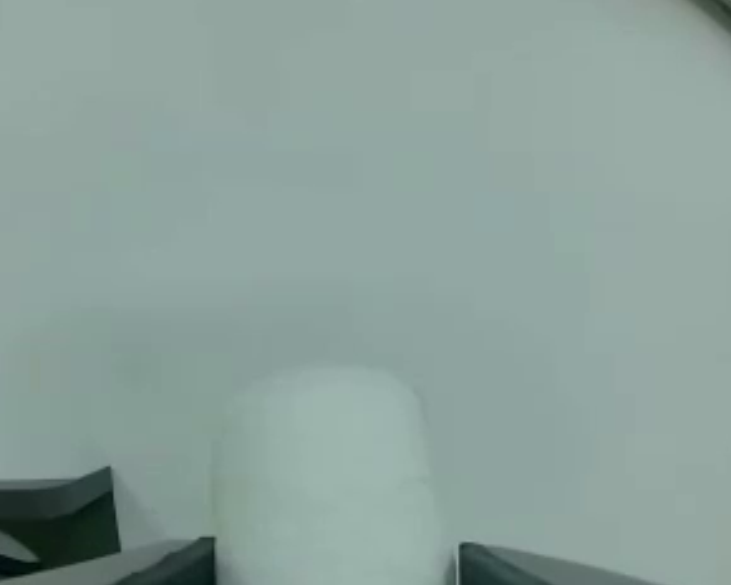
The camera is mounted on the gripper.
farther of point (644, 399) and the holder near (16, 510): point (644, 399)
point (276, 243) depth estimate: 34.9 cm
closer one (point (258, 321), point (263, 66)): point (258, 321)
